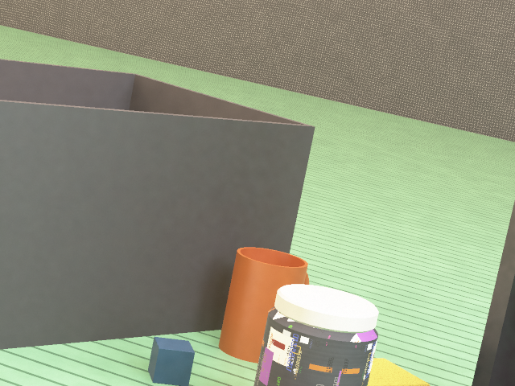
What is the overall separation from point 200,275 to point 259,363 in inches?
10.90

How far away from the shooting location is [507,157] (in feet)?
12.00

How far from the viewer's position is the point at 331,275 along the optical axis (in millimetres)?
1645

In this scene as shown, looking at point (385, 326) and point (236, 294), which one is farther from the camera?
point (385, 326)

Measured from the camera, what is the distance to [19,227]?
1.08 metres

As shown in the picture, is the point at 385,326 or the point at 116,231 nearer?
the point at 116,231

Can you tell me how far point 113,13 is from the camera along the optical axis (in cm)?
473.7

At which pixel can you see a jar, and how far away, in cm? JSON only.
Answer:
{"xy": [317, 338], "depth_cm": 94.3}

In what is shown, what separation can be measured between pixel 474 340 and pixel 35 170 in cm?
61.4

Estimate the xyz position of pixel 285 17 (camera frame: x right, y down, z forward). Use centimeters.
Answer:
(10.0, -63.2, 448.2)

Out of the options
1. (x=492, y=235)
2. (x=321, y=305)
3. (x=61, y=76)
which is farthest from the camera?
(x=492, y=235)

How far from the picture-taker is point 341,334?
3.109 feet

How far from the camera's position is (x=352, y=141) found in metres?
3.26

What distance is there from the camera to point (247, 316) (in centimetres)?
119.7

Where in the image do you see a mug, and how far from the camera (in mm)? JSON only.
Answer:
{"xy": [256, 297], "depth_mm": 1192}

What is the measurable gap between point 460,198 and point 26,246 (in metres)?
1.65

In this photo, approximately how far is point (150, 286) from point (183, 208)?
82mm

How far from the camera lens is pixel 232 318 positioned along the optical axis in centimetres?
120.7

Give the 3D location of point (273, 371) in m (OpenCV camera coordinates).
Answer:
(0.013, 0.138, 0.961)
